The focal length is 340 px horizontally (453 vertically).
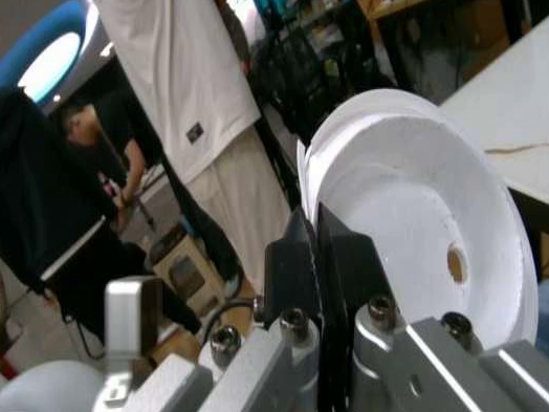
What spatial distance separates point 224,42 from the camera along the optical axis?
1008 mm

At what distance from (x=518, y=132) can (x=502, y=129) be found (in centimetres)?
2.2

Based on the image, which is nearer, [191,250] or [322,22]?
[191,250]

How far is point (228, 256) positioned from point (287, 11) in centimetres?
215.9

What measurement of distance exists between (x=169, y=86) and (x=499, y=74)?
823 mm

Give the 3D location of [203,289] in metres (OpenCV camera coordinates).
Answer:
(-0.489, 0.437, 2.335)

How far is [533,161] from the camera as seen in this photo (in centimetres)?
32.4

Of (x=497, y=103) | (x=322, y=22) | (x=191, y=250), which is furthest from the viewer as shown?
(x=322, y=22)

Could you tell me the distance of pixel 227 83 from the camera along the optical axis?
1.005 metres

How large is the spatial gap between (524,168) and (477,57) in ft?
8.165

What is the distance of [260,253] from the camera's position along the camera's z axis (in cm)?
113.5

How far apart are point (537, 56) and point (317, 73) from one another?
284.3 cm

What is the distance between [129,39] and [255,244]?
1.916ft

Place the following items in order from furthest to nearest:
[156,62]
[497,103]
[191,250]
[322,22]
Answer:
[322,22] > [191,250] > [156,62] > [497,103]

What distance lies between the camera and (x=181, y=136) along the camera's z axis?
1.040 metres

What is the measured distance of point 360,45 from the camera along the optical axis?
1.999m

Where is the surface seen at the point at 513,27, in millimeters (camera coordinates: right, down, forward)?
(1380, -768, 1962)

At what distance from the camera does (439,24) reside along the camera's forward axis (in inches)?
70.09

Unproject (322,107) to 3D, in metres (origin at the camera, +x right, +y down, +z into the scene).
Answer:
(0.386, -0.594, 2.768)

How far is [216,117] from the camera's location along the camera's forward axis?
3.331 ft

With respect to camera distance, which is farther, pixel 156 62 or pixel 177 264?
pixel 177 264

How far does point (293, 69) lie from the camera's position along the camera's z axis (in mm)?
3453
